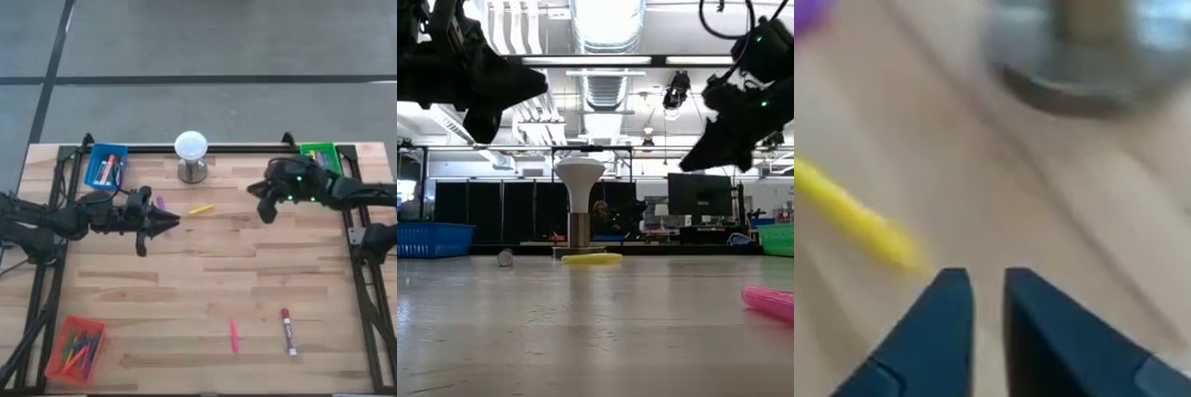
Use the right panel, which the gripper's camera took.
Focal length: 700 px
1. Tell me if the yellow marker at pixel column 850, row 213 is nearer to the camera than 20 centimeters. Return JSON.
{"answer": false}
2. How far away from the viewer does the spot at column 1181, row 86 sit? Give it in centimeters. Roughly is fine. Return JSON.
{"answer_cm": 32}
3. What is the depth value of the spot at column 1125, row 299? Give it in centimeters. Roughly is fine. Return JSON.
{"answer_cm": 26}
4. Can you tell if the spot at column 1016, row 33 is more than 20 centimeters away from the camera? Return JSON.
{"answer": true}
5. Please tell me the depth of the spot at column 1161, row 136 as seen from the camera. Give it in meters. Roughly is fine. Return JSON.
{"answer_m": 0.30}
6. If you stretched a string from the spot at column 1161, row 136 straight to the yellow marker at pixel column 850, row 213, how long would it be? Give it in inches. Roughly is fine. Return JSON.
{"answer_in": 5}
